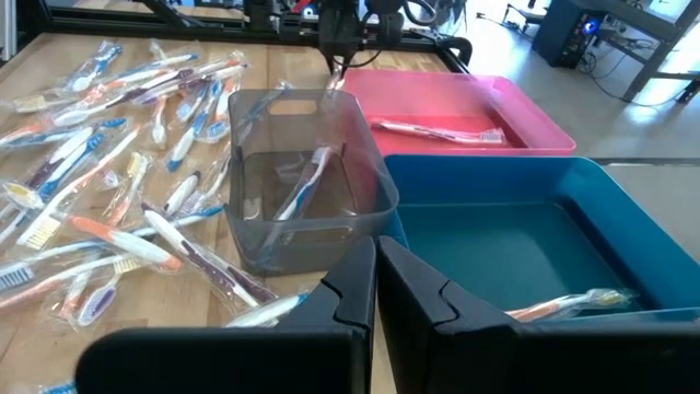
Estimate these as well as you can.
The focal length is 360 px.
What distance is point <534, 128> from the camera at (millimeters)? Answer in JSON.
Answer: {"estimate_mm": 480}
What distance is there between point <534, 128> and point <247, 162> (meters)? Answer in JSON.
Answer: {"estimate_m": 0.378}
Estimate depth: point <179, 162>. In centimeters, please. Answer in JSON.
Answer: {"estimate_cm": 39.9}
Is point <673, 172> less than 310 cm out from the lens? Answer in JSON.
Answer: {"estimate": true}
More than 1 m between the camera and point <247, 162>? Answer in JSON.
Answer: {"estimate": false}
